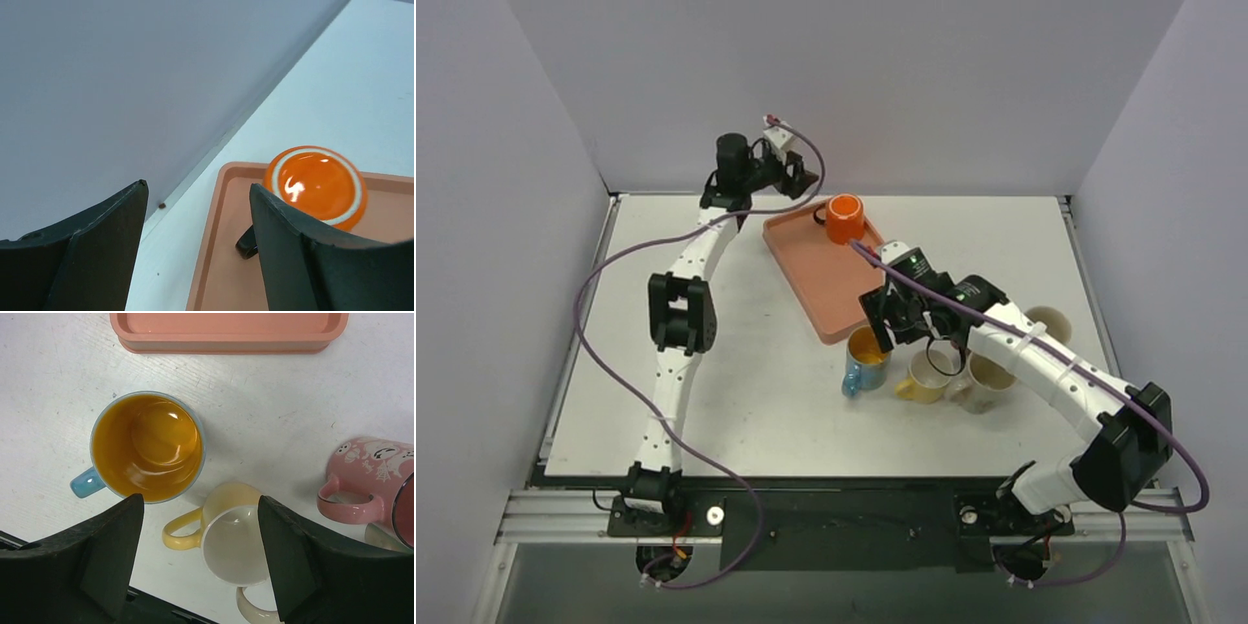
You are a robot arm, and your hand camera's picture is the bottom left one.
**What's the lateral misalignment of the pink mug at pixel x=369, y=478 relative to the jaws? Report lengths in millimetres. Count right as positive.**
+153

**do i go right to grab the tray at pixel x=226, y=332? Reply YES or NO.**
YES

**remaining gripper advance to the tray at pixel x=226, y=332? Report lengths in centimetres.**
19.3

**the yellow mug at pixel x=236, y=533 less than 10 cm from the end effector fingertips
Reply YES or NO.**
NO

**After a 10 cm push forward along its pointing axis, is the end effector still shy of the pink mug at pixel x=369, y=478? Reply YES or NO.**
NO

